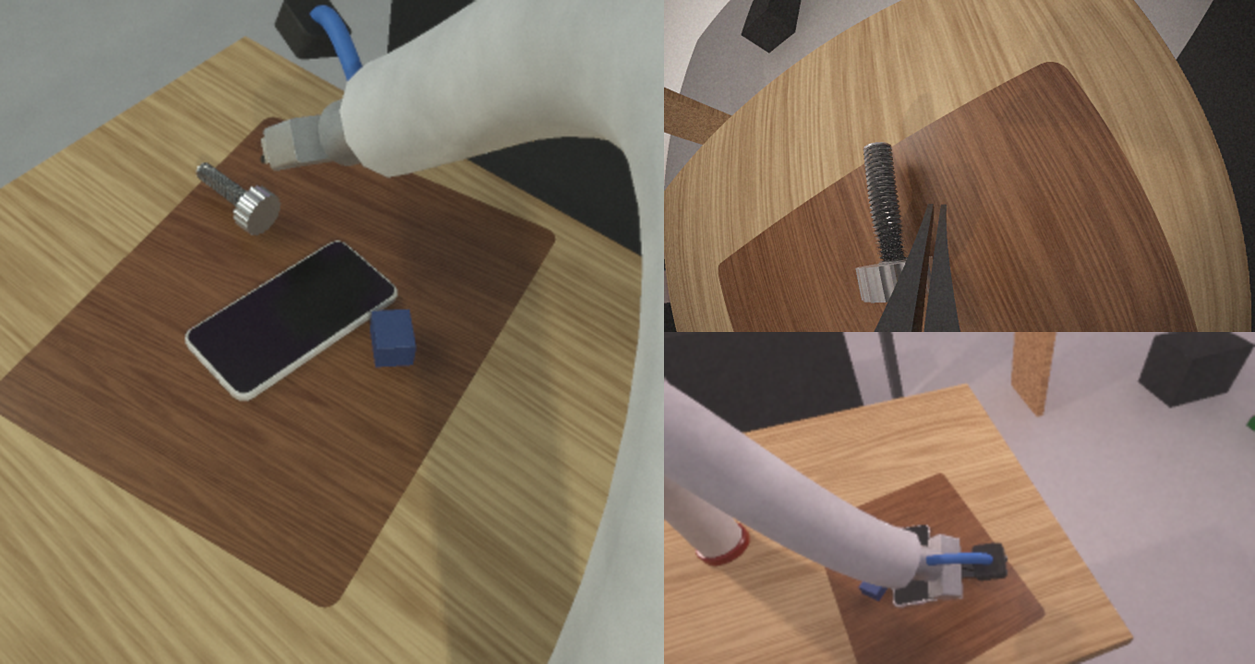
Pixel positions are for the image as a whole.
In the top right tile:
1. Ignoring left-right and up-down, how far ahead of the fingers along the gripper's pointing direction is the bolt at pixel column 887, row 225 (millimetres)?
8 mm
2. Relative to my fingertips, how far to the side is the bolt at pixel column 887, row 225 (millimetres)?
26 mm left
